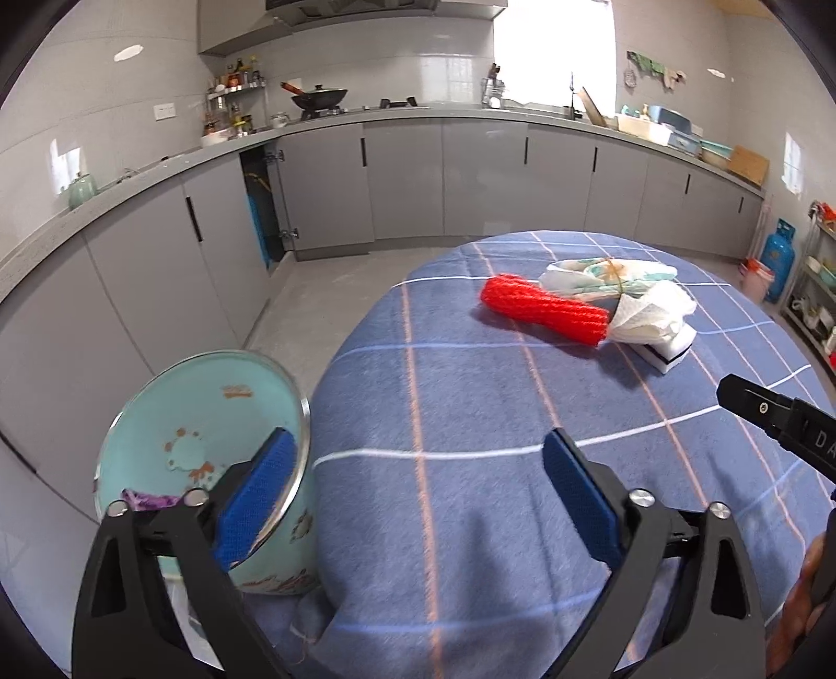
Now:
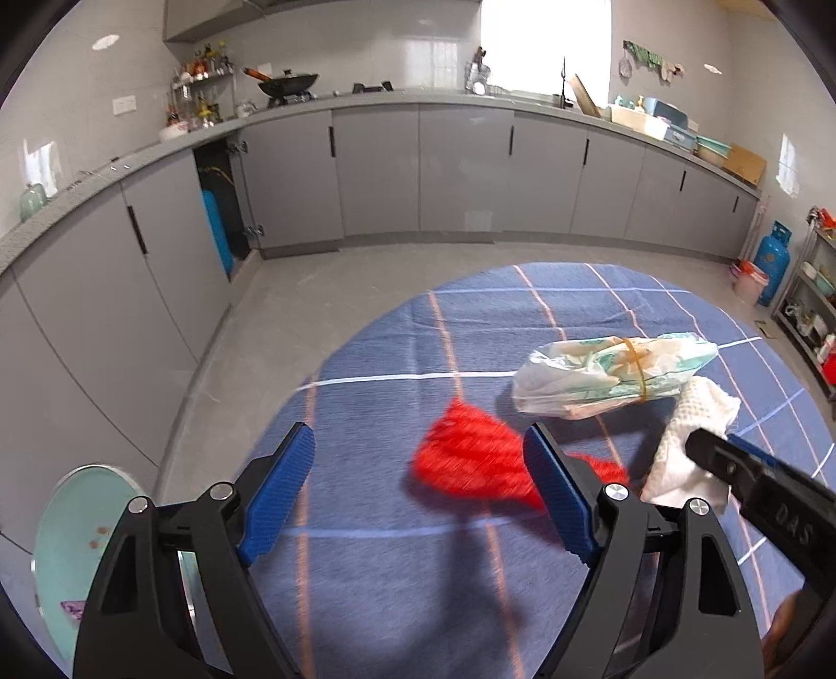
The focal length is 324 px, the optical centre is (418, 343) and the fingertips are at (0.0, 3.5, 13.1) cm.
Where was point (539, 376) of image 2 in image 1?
[555, 278]
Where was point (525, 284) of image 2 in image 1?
[535, 240]
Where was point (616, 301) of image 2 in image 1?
[603, 252]
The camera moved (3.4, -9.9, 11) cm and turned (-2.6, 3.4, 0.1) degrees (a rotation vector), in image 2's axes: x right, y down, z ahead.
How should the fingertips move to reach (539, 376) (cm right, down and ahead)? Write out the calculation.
Same point in image 1: (555, 278)
Lens distortion: too large to triangulate
Depth by eye ≈ 17.6 cm
Right of the camera ≈ 6.9 cm
Down from the camera ≈ 1.9 cm
Offset = (right, down, depth) − fingertips = (6.9, 1.9, 17.6) − (0.0, 3.5, 13.1) = (6.9, -1.6, 4.5) cm
Between the fingers? no
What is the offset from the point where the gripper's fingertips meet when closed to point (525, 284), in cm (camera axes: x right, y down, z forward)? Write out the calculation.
Same point in image 1: (535, 240)
Lens distortion: too large to triangulate
Depth by eye ≈ 27.9 cm
Right of the camera ≈ 9.7 cm
Down from the camera ≈ -5.4 cm
Offset = (right, down, depth) − fingertips = (9.7, -5.4, 27.9) − (0.0, 3.5, 13.1) = (9.7, -8.9, 14.8) cm
Between the fingers? no
